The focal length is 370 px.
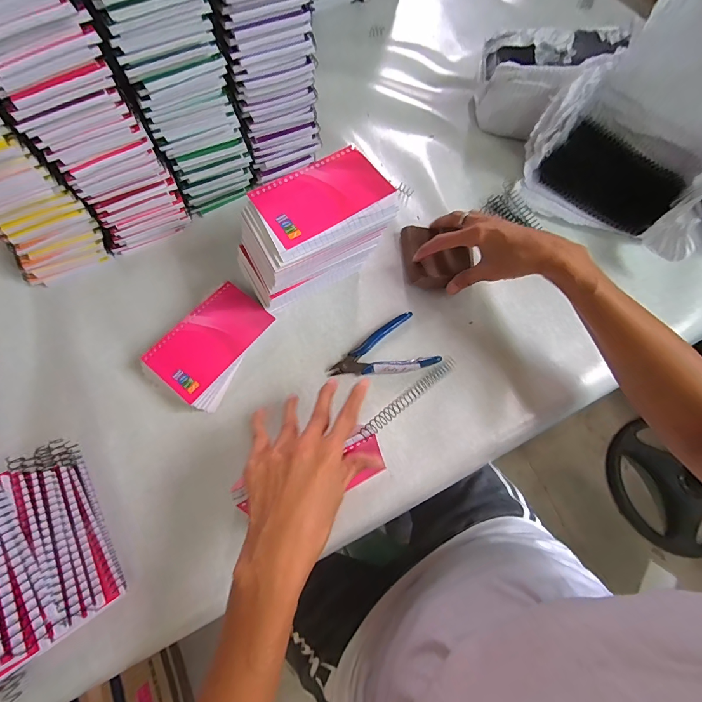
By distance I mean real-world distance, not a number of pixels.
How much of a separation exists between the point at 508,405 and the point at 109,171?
1.620 feet

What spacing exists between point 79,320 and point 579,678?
1.847 ft

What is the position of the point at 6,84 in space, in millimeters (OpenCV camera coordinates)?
(-271, -210, 289)

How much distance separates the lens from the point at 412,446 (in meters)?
0.39

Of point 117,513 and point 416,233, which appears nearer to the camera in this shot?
point 117,513

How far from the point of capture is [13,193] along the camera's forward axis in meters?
0.36

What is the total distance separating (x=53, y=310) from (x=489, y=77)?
2.074ft

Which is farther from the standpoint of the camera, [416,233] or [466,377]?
[416,233]

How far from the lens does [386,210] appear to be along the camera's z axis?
36.6 cm

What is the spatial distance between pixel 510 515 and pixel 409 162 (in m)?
0.52

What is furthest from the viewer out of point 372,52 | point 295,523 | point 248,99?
point 372,52

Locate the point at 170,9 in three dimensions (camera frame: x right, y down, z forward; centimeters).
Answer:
(-15.1, -28.7, 30.8)

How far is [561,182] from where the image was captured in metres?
0.55

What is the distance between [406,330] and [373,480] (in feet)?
0.58

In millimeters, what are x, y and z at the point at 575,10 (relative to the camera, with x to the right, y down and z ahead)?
(406, -616, 664)

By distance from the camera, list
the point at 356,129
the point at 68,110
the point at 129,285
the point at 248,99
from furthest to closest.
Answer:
1. the point at 356,129
2. the point at 129,285
3. the point at 248,99
4. the point at 68,110

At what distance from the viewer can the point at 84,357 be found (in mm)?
420

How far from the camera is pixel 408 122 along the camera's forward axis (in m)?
0.57

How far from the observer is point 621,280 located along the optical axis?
1.583 feet

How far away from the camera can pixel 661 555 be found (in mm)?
1122

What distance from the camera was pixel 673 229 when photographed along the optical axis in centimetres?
42.3

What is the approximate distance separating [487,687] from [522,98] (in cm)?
62.8
